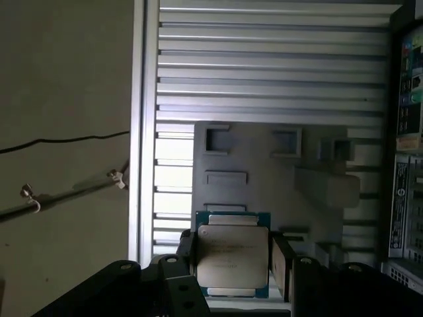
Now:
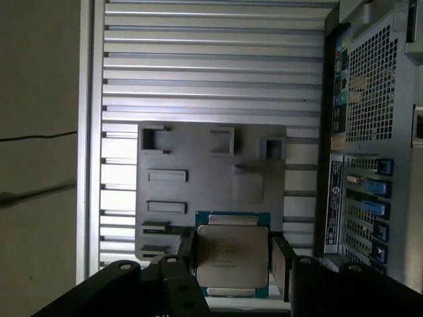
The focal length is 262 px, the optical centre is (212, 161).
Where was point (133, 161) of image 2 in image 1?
[189, 162]
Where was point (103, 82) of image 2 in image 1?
[157, 81]
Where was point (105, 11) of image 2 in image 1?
[160, 7]
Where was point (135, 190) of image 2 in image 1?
[191, 192]
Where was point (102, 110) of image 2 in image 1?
[156, 110]
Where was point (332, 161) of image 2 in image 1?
[397, 162]
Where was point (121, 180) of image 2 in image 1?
[176, 182]
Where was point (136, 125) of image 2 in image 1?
[192, 126]
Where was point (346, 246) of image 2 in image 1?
[414, 250]
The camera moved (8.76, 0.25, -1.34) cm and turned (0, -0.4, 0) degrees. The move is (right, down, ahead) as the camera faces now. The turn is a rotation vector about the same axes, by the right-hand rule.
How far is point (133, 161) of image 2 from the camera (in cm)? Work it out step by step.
Match in image 1: (189, 162)
Lens distortion: small
Without the rotation = (189, 162) rotated by (0, 0.4, 0) degrees = (191, 162)
Shift in x = 191 - 133 = 58 px
Pixels from centre = 191 - 212 = -21 px
Depth = (focal length × move right - pixels from centre × move ahead) / shift = (262 × 8.76 - (-21) × (-1.34)) / 58 = (2295.12 - 28.14) / 58 = 2266.98 / 58 = 39.1 cm
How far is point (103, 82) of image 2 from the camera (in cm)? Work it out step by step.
Match in image 1: (157, 81)
Lens distortion: small
Without the rotation = (157, 81) rotated by (0, 0.4, 0) degrees = (159, 81)
Shift in x = 159 - 103 = 56 px
Pixels from centre = 159 - 212 = -53 px
Depth = (focal length × move right - pixels from centre × move ahead) / shift = (262 × 8.76 - (-53) × (-1.34)) / 56 = (2295.12 - 71.02) / 56 = 2224.1 / 56 = 39.7 cm
